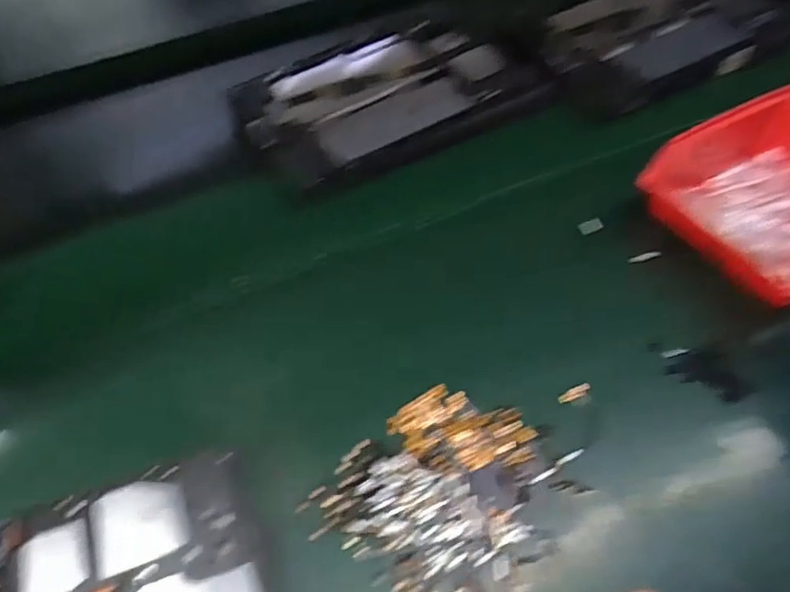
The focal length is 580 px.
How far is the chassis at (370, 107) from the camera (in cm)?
50.3
